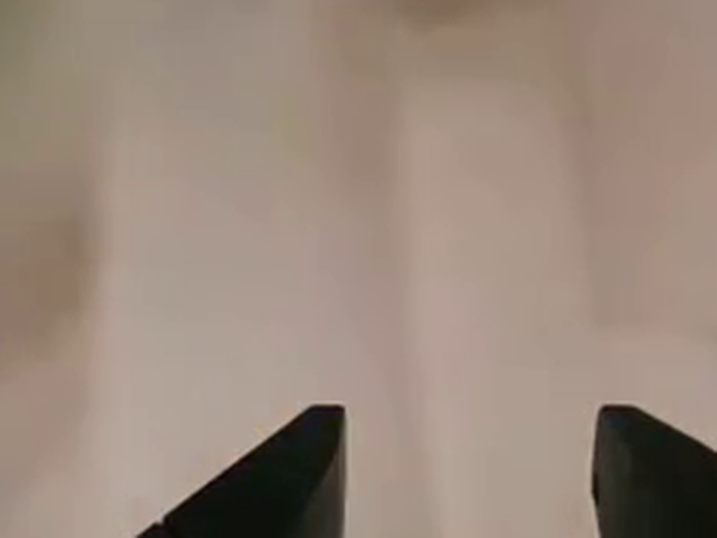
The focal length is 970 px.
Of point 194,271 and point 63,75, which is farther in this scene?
point 63,75

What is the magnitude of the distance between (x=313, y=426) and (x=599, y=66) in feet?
0.674

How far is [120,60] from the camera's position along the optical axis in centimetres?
30.5

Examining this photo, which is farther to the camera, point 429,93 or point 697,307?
point 429,93

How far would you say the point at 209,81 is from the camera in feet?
0.974

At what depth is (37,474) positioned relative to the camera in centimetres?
26.4

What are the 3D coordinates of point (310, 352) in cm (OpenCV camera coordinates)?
(-1.3, 2.3, 26.2)

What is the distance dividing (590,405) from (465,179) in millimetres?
72

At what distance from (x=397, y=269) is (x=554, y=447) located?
6.4 cm

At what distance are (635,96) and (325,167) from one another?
90mm

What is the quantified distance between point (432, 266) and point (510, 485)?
63 mm

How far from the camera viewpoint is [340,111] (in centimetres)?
28.5

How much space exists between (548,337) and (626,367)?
21 mm

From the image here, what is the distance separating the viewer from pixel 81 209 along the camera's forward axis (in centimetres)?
29.0

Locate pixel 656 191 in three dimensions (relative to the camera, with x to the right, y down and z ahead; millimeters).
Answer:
(81, -21, 260)

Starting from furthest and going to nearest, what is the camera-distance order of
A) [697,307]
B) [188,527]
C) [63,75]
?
[63,75] > [697,307] > [188,527]

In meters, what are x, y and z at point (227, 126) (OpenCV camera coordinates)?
(-0.039, -0.043, 0.290)

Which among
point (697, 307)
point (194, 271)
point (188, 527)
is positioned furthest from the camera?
point (194, 271)

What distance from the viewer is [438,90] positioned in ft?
0.924

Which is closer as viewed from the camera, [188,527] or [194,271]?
[188,527]

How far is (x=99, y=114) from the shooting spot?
0.984ft

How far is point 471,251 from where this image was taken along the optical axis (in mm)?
263

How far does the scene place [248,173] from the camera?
0.931 feet
